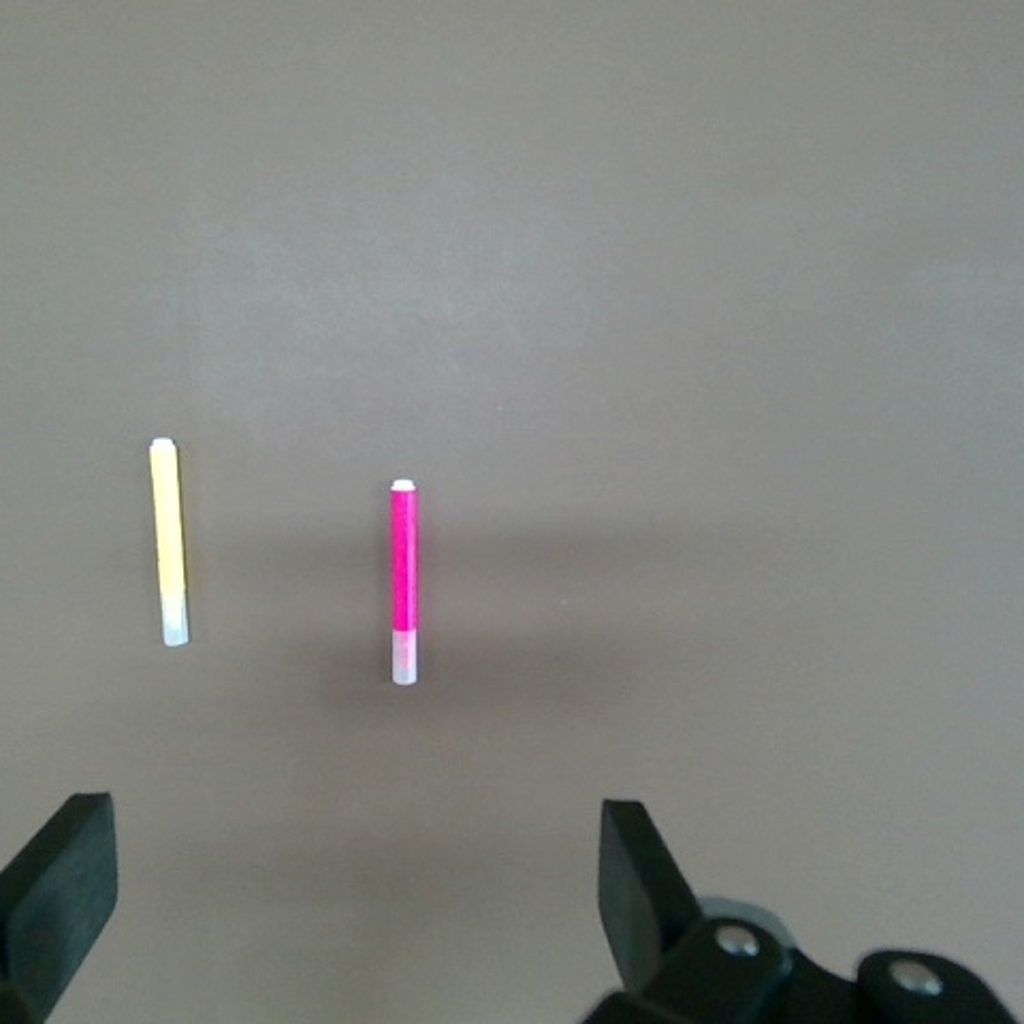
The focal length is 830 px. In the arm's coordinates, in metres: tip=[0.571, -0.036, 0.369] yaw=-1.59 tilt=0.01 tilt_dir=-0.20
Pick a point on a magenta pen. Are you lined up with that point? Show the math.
Magenta pen: at (406, 581)
Where the gripper would land: (395, 547)
Offset right in the image: about 0.006 m
Offset up in the image: about -0.021 m
Image right, in the arm's axes = (cos(yaw), sin(yaw)) = (cos(-1.59), sin(-1.59)) = (-0.019, -1.000)
Image up, in the arm's axes = (-sin(yaw), cos(yaw)) = (1.000, -0.019)
Move = offset right * image right + offset up * image up = 0.006 * (-0.019, -1.000) + (-0.021) * (1.000, -0.019) = (-0.021, -0.006) m
New position = tip + move = (0.571, -0.036) + (-0.021, -0.006) = (0.550, -0.042) m
Length of the move = sqrt((-0.021)^2 + (-0.006)^2) = 0.022 m
Lined up (within 0.02 m)? 0.022 >= 0.02, so no
